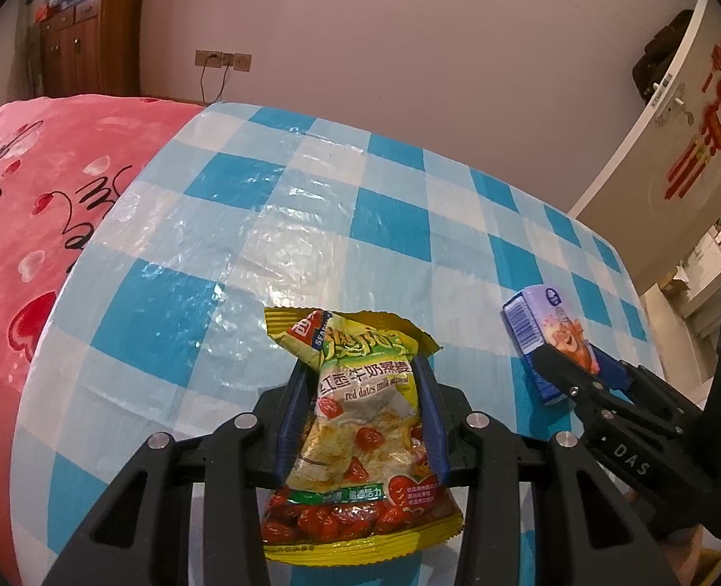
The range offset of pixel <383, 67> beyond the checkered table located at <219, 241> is 826 millimeters.
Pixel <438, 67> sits 928 millimeters from the camera.
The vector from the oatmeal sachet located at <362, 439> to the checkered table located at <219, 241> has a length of 128 millimeters.
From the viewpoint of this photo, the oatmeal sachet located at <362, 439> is 84 millimeters away.
